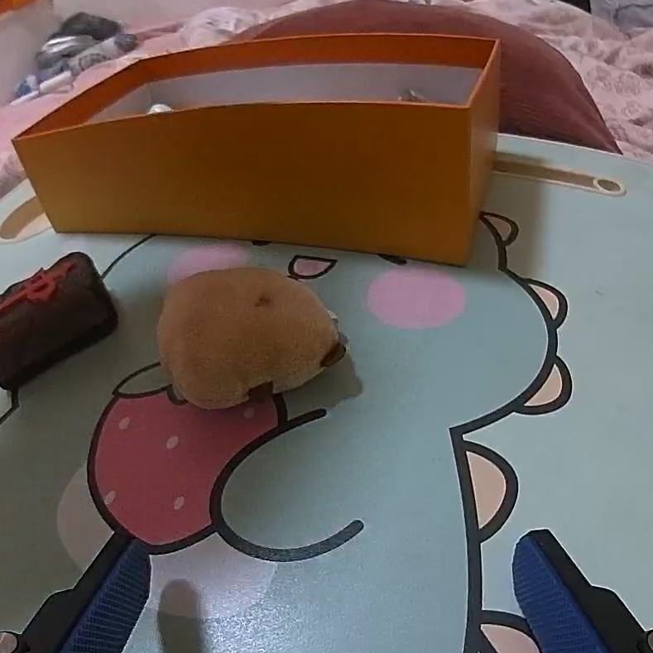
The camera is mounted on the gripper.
Looking at the plush toy and the maroon cushion, the camera sits closer to the plush toy.
In camera coordinates, the orange box at pixel 338,139 has a depth of 0.164 m.
The plush toy has a width of 0.051 m.
